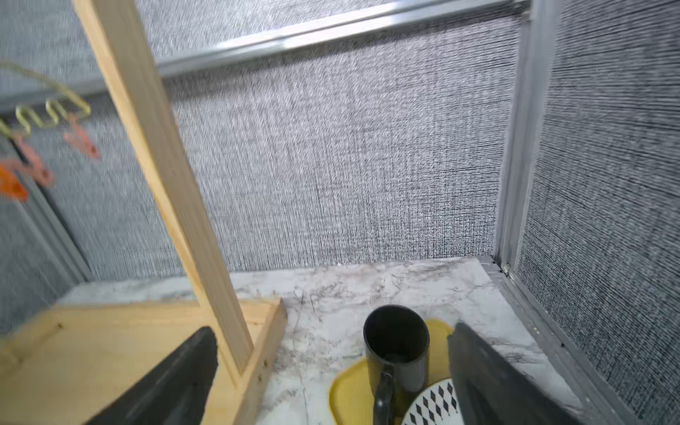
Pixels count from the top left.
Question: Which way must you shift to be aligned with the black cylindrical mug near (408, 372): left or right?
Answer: right

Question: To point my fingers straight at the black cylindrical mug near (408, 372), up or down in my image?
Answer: down

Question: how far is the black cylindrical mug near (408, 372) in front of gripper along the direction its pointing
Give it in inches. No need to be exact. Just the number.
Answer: 4

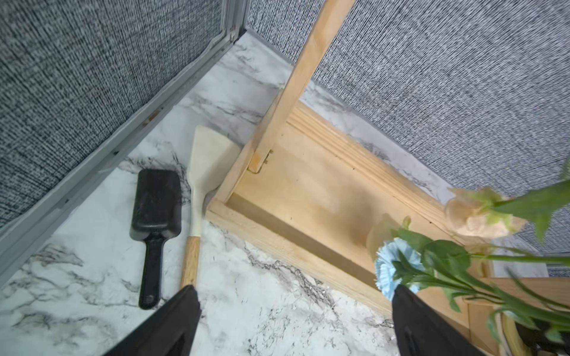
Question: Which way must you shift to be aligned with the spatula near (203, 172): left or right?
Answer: left

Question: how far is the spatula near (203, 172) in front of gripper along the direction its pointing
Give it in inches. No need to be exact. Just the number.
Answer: 7

